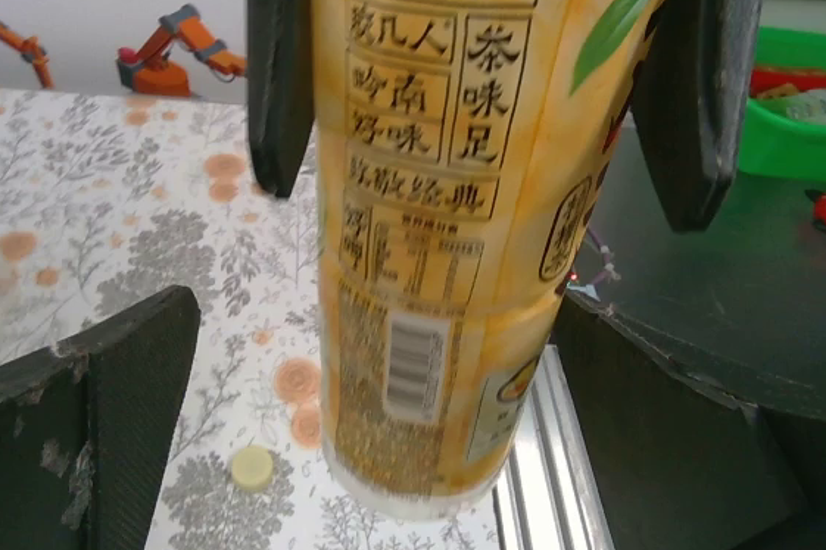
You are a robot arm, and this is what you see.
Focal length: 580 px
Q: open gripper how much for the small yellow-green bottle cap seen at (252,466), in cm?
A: 3.0
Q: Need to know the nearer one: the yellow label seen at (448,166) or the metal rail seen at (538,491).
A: yellow label
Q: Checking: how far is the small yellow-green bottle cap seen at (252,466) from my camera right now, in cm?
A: 40.9
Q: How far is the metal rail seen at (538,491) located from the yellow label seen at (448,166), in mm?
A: 403
